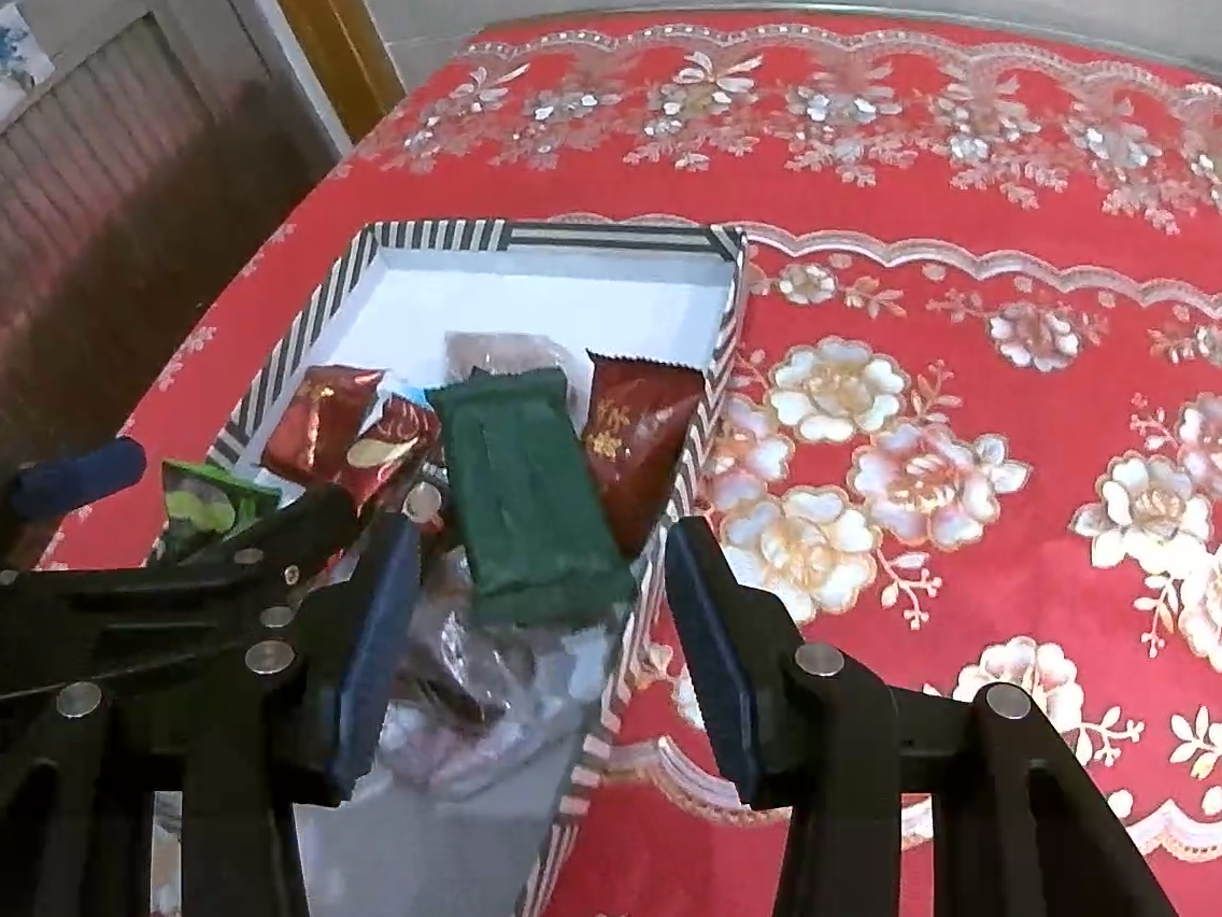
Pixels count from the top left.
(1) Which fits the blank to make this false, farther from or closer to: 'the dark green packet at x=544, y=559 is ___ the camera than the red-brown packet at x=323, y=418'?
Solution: farther from
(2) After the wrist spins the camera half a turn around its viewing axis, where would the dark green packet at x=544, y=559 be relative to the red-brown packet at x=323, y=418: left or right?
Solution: left
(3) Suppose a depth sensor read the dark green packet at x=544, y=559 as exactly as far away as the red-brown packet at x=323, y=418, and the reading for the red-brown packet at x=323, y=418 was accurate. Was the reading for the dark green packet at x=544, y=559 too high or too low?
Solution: too high
